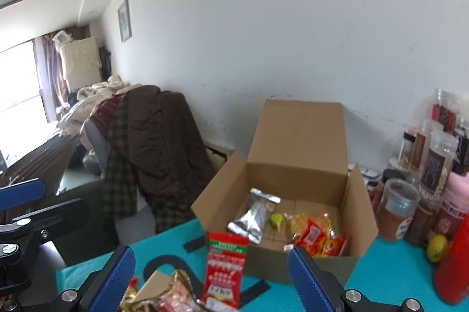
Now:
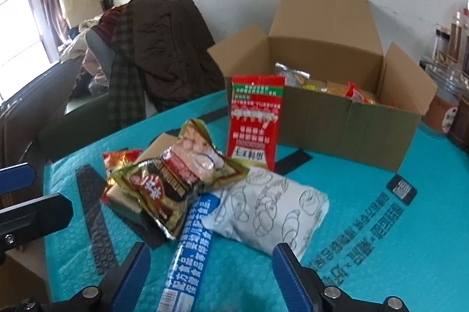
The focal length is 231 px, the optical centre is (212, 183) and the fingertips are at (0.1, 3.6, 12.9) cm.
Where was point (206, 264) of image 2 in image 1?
out of view
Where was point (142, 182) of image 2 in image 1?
out of view
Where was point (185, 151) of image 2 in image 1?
[174, 301]
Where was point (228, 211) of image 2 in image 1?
out of view
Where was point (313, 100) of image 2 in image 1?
[271, 254]
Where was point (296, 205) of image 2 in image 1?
out of view
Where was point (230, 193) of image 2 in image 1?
out of view
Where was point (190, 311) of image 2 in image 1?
out of view
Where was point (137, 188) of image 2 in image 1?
out of view
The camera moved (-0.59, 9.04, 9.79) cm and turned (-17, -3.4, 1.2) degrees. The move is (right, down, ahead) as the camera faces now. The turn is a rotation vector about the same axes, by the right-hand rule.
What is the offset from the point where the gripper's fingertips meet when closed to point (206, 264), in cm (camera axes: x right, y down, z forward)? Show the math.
Same point in image 1: out of view, so can't triangulate
Depth ~ 17.2 cm
Right of the camera ~ -0.5 cm
Down from the camera ~ 6.3 cm
Offset = (right, down, depth) - fingertips = (-0.5, 6.3, 17.2) - (0.1, 3.6, 12.9) = (-0.6, 2.7, 4.3) cm
Between the fingers? no
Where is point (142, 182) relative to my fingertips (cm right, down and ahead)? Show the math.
Same point in image 1: out of view, so can't triangulate
Depth ~ 19.3 cm
Right of the camera ~ -6.1 cm
Down from the camera ~ -0.2 cm
Offset = (right, down, depth) - fingertips = (-6.1, -0.2, 19.3) - (0.1, 3.6, 12.9) = (-6.2, -3.8, 6.4) cm
Between the fingers? no
